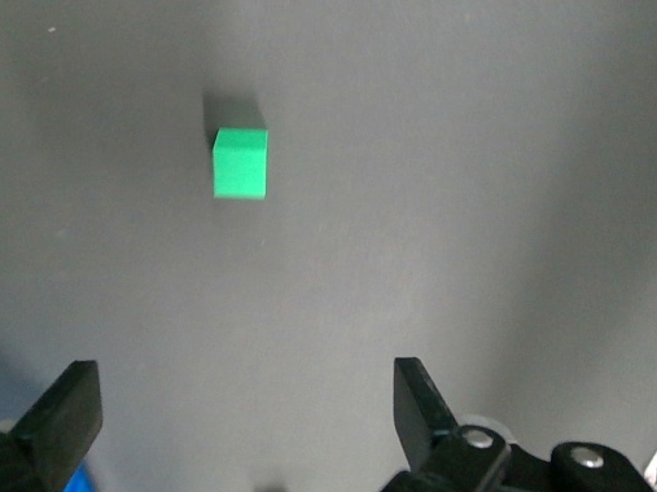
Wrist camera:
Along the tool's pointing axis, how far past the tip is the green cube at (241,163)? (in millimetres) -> About 171 millimetres.
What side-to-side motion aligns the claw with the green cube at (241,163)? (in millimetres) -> Left 15 millimetres.
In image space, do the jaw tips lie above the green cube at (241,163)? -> No.
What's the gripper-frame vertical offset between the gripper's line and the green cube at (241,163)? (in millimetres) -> Up 73 millimetres.
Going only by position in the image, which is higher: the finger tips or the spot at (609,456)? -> The finger tips.
